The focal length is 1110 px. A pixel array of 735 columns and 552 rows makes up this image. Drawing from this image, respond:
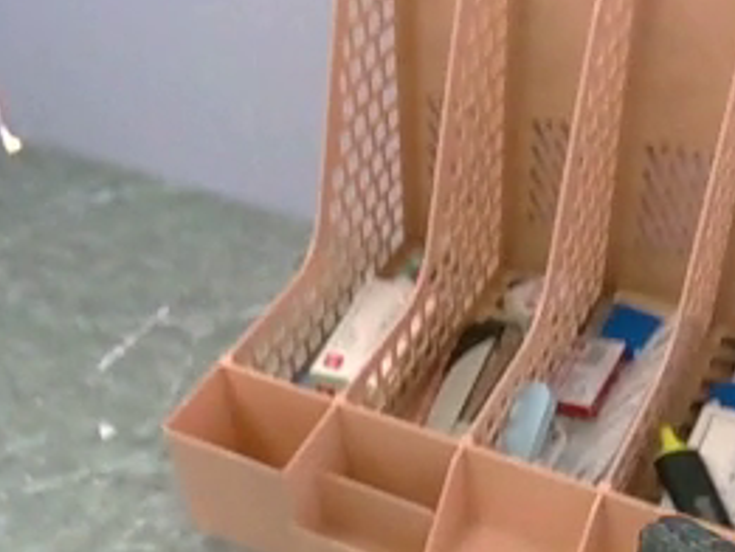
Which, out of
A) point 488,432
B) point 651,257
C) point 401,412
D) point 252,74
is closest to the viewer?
point 488,432

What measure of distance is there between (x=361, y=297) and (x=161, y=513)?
0.683 feet

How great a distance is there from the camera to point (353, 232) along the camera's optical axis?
78.2 cm

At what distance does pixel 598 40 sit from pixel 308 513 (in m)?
0.312

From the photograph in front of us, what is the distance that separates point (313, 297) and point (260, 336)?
0.210 ft

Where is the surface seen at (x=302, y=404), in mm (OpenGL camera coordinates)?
(-38, -76, -649)

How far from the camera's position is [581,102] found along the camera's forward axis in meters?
0.633

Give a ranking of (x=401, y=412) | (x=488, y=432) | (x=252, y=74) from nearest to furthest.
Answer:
(x=488, y=432), (x=401, y=412), (x=252, y=74)

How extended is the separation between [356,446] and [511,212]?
24.7 cm

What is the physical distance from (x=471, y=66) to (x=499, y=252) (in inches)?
6.59

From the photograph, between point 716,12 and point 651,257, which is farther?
point 651,257

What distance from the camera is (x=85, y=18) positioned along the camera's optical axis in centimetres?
94.3

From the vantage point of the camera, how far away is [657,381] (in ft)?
2.083

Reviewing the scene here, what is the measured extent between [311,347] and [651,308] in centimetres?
23.9

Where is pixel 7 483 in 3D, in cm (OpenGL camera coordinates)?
(-24.0, -13.8, -72.2)

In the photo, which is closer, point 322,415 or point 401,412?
point 322,415

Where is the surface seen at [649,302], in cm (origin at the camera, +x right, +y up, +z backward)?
(19.7, -2.0, -78.3)

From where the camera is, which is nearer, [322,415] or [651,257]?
[322,415]

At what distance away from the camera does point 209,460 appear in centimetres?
62.8

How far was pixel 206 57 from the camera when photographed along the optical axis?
0.901 m

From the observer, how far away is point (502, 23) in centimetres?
71.8

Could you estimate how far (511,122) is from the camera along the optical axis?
2.536 feet

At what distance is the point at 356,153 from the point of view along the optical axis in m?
0.758
